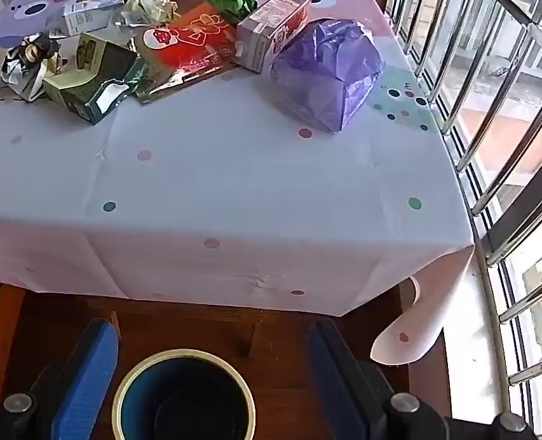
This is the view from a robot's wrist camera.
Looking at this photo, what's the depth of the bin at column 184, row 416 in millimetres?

roughly 766 mm

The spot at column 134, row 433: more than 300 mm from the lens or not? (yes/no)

yes

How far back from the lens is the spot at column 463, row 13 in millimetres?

roughly 693 mm

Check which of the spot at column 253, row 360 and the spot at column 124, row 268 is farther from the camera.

the spot at column 253, row 360

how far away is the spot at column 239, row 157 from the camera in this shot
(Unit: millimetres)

roughly 332 mm

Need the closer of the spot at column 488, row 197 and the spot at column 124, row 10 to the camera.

the spot at column 124, row 10

